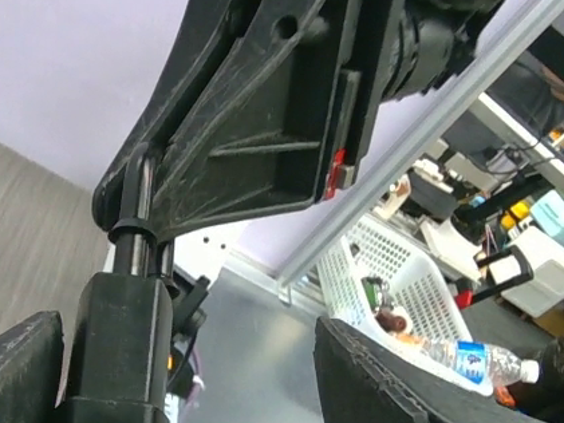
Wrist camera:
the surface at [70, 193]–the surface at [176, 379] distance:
31.3 cm
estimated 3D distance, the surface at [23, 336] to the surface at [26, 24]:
71.5 cm
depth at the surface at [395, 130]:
84.0 cm
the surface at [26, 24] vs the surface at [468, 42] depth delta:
39.4 cm
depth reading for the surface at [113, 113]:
79.1 cm
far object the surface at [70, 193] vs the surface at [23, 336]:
the surface at [70, 193]
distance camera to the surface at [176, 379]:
65.1 cm
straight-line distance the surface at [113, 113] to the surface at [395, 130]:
39.2 cm
